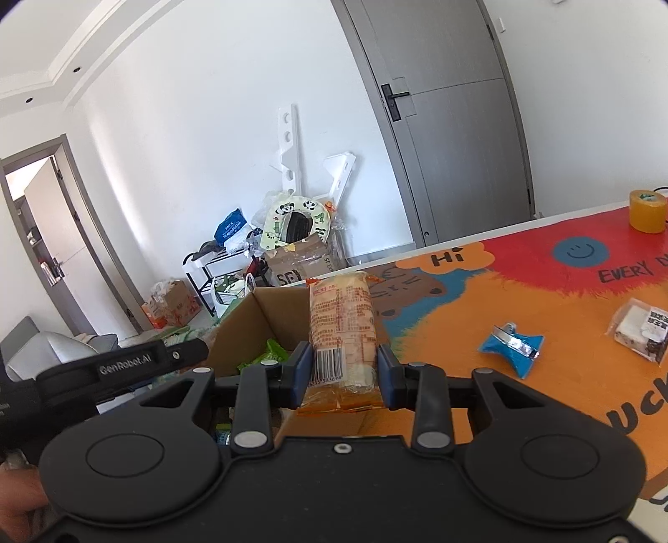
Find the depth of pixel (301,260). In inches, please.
70.4 in

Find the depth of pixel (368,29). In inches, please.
54.3 in

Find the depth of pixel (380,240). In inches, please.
80.0 in

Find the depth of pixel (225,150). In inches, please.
72.5 in

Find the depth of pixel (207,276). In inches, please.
89.1 in

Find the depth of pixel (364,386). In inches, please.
4.6 in

